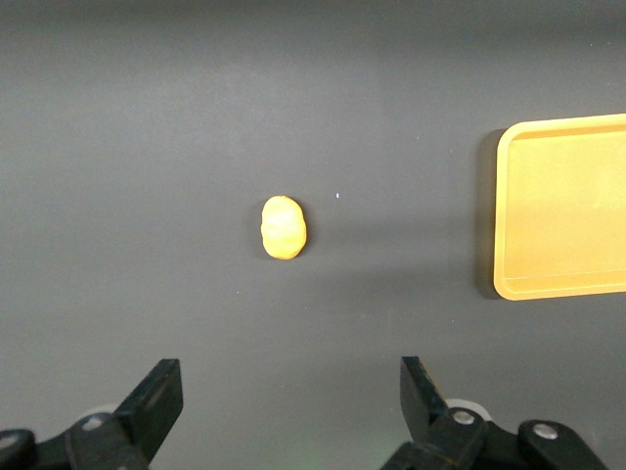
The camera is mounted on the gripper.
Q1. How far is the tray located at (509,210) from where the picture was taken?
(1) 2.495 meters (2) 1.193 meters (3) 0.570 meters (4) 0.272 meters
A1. (3)

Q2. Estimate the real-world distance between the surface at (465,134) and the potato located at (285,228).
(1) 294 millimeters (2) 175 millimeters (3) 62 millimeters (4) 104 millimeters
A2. (1)

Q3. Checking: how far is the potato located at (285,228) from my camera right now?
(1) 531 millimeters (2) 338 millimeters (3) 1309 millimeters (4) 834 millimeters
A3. (1)

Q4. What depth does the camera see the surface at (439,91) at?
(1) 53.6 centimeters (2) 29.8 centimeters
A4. (1)

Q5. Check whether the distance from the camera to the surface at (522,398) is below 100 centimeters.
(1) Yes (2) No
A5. (1)

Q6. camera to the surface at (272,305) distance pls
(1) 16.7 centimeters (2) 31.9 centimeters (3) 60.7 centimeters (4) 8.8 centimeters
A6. (3)

